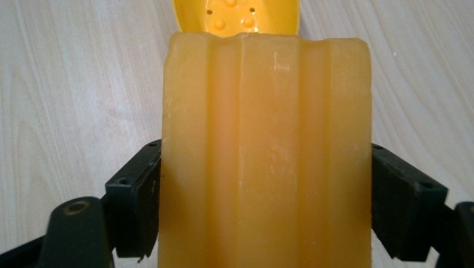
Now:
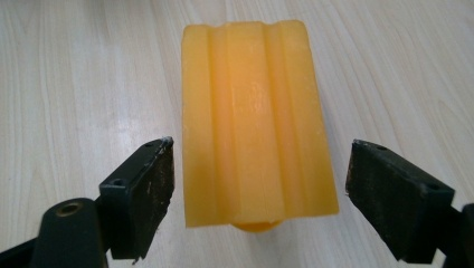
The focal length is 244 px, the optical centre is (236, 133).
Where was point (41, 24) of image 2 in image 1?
out of view
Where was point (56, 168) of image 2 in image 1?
[37, 69]
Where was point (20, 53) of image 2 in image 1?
out of view
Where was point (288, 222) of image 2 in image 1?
hidden
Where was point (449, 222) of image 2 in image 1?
on the gripper
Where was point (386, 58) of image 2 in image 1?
out of view
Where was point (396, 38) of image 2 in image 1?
out of view
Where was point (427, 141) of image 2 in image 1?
[410, 29]
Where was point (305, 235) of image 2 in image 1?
hidden
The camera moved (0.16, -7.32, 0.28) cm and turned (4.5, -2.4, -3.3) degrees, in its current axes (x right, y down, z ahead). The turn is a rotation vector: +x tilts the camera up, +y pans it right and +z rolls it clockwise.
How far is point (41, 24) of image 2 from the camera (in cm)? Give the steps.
Match in image 1: out of view, so can't triangulate
Depth by eye ≈ 23.7 cm
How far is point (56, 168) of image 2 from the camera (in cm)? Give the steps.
Match in image 1: (37, 69)
Lens distortion: small
Without the rotation = (37, 69) rotated by (-4.5, 2.4, 3.3) degrees = (60, 80)
Shift in y = 80 − 168 = -88 px
Pixels from centre = 80 − 133 = -53 px
Depth = (focal length × move down − pixels from centre × move ahead) / shift = (244 × (-7.32) − (-53) × 0.28) / (-88) = (-1786.08 − (-14.84)) / (-88) = -1771.24 / (-88) = 20.1 cm
